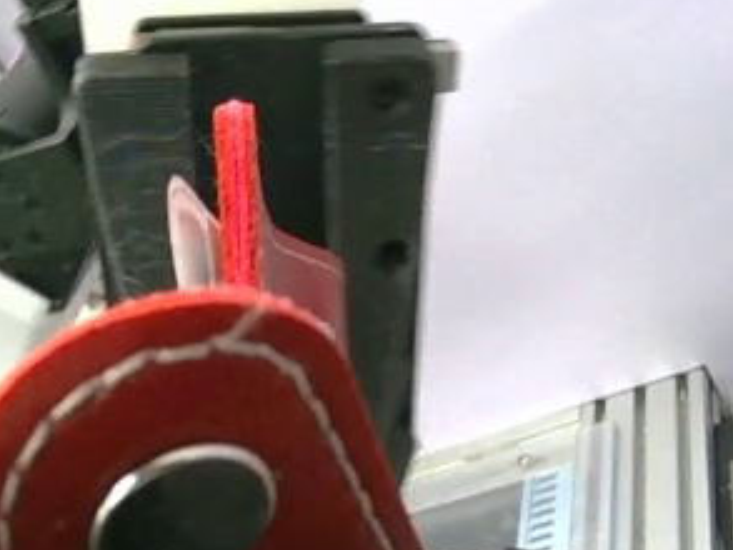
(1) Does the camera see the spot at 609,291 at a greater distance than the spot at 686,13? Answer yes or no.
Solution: yes
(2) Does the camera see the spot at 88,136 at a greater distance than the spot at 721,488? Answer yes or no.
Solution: no
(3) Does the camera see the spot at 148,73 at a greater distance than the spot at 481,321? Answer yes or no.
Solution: no
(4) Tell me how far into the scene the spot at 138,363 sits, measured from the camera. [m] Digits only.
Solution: 0.061
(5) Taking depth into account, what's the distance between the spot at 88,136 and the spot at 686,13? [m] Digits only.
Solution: 0.484
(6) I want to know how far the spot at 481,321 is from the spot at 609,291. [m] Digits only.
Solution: 0.090
